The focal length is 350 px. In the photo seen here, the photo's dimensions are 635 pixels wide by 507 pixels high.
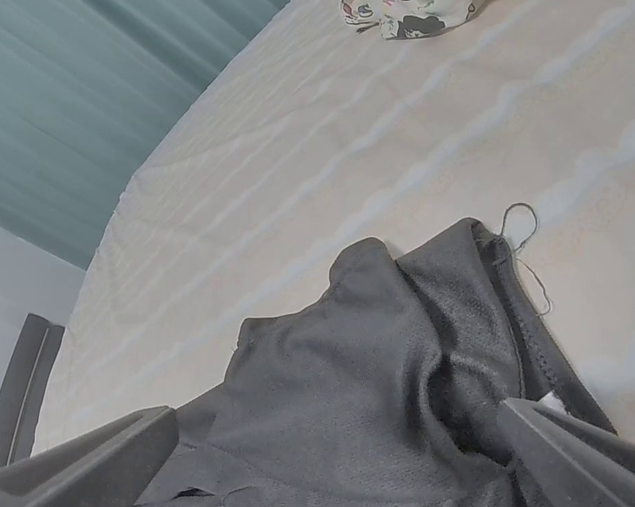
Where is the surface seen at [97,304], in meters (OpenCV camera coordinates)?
(-0.513, 0.122, 0.746)

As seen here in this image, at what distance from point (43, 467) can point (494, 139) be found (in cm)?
23.0

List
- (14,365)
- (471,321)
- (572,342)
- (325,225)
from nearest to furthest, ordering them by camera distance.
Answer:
1. (572,342)
2. (471,321)
3. (325,225)
4. (14,365)

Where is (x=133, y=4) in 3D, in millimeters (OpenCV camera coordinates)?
(-773, -1017, 1159)

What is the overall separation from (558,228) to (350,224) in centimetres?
13.4

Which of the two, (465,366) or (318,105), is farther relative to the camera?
(318,105)

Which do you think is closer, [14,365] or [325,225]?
[325,225]

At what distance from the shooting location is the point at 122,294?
23.77 inches

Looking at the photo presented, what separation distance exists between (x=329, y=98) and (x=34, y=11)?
66.38 inches

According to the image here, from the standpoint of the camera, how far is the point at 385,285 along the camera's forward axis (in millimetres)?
177

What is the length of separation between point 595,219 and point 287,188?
259mm

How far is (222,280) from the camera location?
1.118ft

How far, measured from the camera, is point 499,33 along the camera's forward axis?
218mm

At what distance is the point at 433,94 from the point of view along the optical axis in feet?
0.79

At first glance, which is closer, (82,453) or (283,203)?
(82,453)

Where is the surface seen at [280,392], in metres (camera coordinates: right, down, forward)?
(-0.021, 0.078, 0.192)

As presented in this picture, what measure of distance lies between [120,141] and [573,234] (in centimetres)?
197.4

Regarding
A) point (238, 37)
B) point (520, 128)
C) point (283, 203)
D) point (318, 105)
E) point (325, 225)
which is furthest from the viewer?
point (238, 37)

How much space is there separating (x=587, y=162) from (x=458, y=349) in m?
0.11

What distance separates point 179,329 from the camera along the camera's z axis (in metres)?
0.36

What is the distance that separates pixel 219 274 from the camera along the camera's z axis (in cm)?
35.1

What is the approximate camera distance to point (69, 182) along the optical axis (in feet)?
5.86

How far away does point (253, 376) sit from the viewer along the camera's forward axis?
0.697 feet
